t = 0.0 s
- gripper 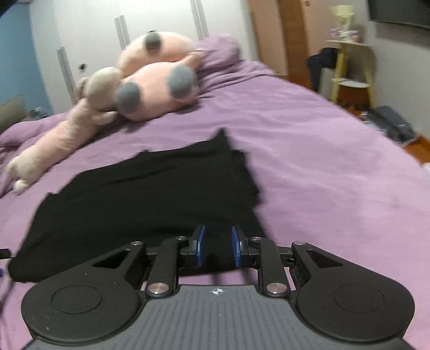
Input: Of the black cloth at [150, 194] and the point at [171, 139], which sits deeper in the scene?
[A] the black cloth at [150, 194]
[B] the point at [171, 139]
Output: B
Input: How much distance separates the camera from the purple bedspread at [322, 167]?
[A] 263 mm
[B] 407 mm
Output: A
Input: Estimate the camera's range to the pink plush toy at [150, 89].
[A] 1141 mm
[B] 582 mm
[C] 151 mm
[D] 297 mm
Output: B
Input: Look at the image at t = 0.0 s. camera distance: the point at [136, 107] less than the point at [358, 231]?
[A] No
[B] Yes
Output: A
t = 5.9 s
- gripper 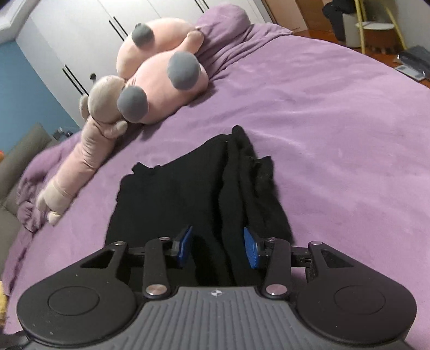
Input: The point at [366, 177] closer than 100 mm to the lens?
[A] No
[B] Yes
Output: A
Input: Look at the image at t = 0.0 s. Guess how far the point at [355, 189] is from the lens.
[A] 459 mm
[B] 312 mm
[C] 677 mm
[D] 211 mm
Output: D
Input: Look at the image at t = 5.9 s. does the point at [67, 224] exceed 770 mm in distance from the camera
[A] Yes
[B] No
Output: B
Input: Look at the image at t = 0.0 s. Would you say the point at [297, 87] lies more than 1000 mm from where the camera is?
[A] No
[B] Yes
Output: A
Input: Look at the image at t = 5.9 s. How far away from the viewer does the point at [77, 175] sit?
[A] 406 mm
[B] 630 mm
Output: B
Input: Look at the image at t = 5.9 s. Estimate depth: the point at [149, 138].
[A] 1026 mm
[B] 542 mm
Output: B
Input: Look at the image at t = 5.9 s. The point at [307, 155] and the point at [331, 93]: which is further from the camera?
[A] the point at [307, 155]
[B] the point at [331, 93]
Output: B
